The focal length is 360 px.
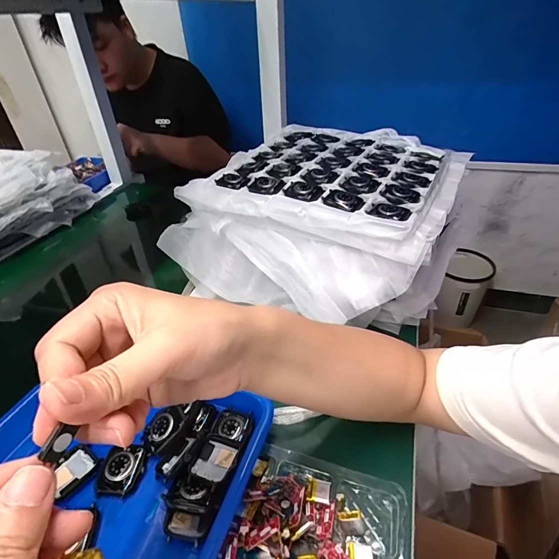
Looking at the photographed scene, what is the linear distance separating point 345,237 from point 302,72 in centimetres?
49.5

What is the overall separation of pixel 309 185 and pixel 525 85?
0.410 m

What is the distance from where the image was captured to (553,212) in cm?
107.0

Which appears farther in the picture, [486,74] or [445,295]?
[445,295]

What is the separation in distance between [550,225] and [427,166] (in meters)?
0.892

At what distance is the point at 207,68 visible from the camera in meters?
1.005

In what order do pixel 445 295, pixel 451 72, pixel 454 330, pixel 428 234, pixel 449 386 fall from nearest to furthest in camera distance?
pixel 449 386
pixel 428 234
pixel 451 72
pixel 454 330
pixel 445 295

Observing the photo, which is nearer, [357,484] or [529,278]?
[357,484]

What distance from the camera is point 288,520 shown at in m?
0.279

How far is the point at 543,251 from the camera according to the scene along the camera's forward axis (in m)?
1.161

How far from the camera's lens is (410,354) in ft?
1.081

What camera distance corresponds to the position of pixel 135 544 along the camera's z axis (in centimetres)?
27.2

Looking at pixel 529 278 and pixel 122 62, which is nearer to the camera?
pixel 122 62

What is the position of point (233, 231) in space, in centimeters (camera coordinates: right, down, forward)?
(-6.1, -6.4, 47.7)

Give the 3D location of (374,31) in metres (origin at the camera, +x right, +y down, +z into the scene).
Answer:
(0.124, -0.322, 0.463)

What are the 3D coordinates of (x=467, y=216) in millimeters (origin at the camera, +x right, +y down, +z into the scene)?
(587, -196, 1110)

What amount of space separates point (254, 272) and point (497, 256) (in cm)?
104.7

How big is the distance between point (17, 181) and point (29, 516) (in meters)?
0.757

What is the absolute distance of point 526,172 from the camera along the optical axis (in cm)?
96.6

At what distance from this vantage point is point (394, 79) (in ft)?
1.864

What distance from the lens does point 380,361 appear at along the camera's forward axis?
0.298m

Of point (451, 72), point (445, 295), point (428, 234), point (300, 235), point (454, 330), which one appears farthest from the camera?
point (445, 295)

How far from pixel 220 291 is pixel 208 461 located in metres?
0.222
